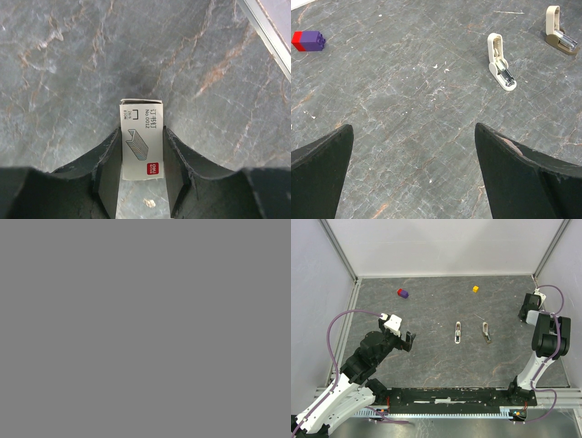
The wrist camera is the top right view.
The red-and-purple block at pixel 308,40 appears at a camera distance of 45.7cm.
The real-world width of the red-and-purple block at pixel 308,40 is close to 4.5cm.
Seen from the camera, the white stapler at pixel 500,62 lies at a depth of 41.2cm.
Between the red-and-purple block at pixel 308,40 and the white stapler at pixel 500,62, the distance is 40.7cm.
